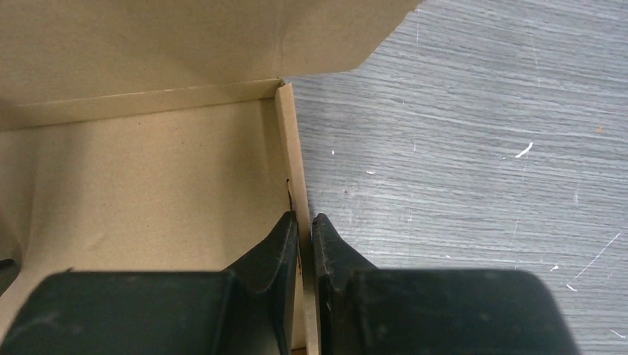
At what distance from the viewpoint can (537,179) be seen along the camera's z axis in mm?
176

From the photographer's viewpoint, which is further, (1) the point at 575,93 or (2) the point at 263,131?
(1) the point at 575,93

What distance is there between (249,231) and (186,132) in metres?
0.055

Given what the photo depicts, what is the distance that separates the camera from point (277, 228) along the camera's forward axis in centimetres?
12.0

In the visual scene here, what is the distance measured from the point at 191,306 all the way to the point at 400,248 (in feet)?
0.494

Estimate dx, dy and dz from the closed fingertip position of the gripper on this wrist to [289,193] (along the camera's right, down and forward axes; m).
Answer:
(-0.007, -0.012, 0.003)

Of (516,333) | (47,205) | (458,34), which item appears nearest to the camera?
(516,333)

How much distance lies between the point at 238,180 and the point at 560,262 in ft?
0.615

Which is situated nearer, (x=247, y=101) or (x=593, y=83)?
(x=247, y=101)

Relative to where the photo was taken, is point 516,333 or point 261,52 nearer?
point 516,333

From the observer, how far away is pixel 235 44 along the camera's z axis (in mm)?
89

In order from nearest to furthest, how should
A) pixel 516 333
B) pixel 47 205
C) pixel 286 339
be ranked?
pixel 516 333 < pixel 286 339 < pixel 47 205

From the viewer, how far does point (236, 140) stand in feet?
0.489

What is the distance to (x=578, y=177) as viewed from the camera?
0.179 metres

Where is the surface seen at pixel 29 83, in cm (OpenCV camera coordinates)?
(-8.7, -3.0, 9.8)

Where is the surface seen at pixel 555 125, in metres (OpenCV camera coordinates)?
(0.135, -0.031, 0.174)

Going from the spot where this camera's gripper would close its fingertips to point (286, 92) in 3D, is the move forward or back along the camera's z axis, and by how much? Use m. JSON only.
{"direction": "back", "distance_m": 0.020}

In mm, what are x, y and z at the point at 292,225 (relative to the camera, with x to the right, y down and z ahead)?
(-7, 18, 127)

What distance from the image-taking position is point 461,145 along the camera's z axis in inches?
6.59

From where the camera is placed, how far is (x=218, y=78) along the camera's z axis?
0.113 meters

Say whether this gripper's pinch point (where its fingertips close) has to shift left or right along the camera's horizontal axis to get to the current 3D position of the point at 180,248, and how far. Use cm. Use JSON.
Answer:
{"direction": "left", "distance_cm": 5.8}

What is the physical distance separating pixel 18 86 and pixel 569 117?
0.246 metres

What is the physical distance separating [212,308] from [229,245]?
0.124m

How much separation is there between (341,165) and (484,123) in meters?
0.080

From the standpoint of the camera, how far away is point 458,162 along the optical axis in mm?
168

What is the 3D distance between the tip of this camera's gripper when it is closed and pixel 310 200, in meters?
0.013

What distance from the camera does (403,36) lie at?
15.7 cm
